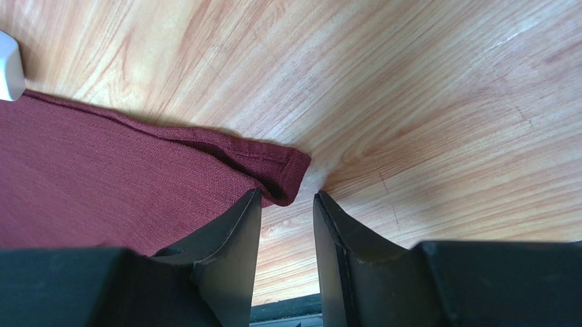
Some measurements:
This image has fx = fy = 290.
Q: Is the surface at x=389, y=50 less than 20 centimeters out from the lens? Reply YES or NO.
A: YES.
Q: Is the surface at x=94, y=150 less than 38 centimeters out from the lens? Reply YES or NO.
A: YES.
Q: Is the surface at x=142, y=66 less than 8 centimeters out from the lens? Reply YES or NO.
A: NO.
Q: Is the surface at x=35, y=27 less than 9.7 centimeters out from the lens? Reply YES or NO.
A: NO.
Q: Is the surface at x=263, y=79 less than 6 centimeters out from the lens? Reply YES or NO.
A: NO.
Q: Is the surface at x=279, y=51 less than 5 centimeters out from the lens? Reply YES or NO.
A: NO.
